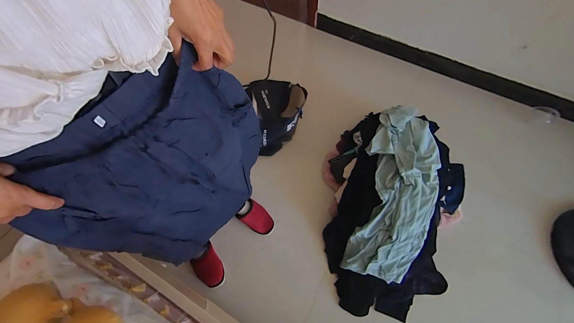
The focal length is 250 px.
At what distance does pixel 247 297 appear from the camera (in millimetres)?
953

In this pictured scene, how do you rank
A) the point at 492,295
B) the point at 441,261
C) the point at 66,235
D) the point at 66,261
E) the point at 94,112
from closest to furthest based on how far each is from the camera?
the point at 94,112, the point at 66,235, the point at 66,261, the point at 492,295, the point at 441,261

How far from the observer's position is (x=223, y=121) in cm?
52.8

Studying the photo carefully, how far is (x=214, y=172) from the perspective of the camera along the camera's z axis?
612 millimetres

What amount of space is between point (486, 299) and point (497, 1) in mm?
1330

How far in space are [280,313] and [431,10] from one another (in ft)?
4.69

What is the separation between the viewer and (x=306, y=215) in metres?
1.09

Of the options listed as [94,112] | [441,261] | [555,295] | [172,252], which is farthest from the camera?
[441,261]

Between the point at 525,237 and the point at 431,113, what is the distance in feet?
2.43

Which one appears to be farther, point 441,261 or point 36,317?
point 441,261

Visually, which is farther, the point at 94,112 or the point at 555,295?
the point at 555,295

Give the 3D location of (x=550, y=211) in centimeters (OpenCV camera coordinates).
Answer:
(121.8, 23.2, 115.5)

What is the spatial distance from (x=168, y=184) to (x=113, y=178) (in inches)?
4.92

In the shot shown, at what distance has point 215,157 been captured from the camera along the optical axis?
56.5 centimetres

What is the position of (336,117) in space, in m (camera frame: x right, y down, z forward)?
(0.342, -0.303, 1.724)

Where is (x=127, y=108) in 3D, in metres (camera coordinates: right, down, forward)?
(-0.219, -0.073, 0.345)

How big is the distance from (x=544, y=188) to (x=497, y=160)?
216 mm

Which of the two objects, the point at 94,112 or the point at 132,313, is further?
the point at 132,313

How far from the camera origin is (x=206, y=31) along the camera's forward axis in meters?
0.34

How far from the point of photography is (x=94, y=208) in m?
0.43

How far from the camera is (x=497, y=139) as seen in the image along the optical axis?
1292 millimetres

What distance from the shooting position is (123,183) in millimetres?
419

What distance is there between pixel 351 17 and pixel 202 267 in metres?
1.46
